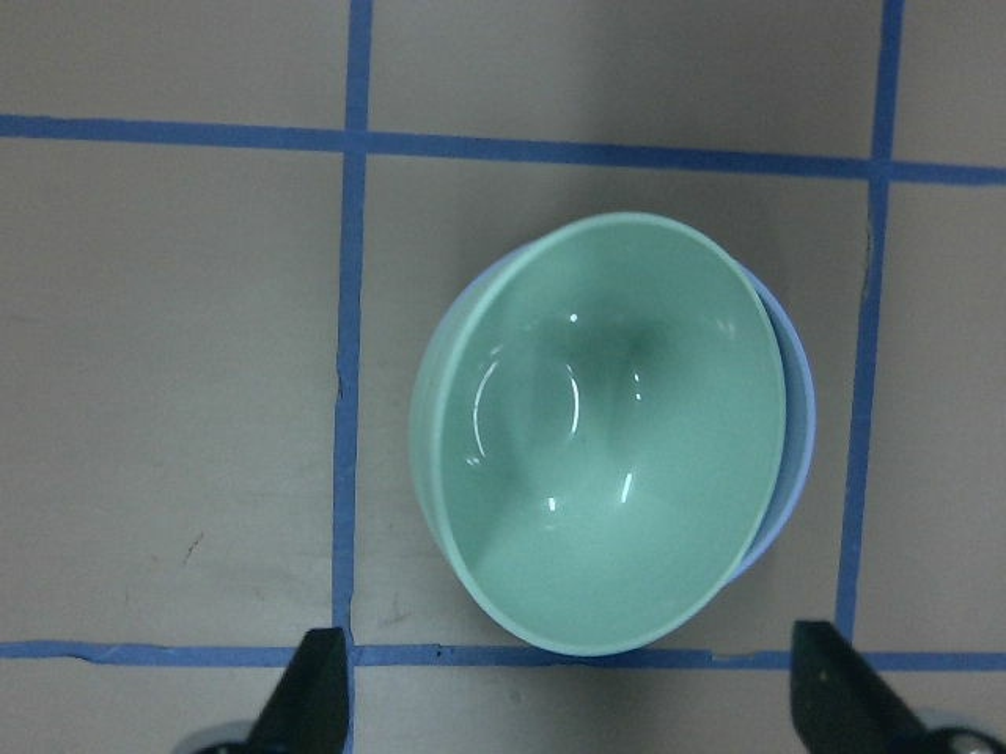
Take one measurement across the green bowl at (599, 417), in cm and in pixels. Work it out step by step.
True size ~ 14.8 cm
Opposite edges: (514, 253), (694, 613)
Apparent size = sqrt((694 - 514)**2 + (613 - 253)**2) = 402 px
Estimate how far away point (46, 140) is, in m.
0.319
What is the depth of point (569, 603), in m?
0.278
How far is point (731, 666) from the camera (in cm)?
35.5
